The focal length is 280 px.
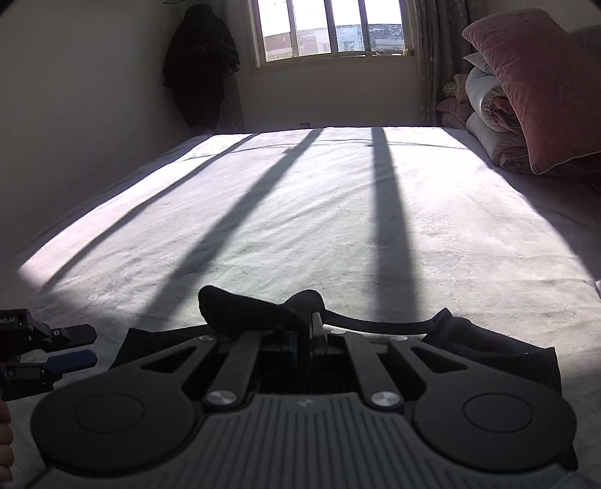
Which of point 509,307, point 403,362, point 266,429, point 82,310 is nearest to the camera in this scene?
point 266,429

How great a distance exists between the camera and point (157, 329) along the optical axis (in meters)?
0.29

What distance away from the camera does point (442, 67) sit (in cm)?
156.4

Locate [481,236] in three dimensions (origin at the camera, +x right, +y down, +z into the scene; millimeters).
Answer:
(278, -21, 373)

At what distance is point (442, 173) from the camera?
621 mm

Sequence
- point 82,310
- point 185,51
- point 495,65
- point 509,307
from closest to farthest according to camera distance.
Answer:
point 509,307 → point 82,310 → point 495,65 → point 185,51

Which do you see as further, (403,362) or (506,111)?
(506,111)

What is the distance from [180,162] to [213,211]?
695mm

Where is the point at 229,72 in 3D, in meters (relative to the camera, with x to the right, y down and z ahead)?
(-0.603, -1.442, 1.888)

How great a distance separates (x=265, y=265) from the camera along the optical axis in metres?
0.38

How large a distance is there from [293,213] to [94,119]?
1696 mm

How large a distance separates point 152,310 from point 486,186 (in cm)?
68.8

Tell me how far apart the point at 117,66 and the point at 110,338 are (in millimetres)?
2035

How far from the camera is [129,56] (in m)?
1.38

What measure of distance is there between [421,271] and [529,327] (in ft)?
0.52

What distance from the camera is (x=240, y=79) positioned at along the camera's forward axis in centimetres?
212.8

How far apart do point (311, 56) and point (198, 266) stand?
227.8 centimetres

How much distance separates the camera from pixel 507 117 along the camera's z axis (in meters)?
0.59

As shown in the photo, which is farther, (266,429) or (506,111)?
(506,111)

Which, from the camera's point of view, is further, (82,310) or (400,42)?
(400,42)

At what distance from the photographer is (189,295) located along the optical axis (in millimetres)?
341

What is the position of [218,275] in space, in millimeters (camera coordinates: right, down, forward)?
(-118, 35, 373)

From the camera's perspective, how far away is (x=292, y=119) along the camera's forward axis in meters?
2.25
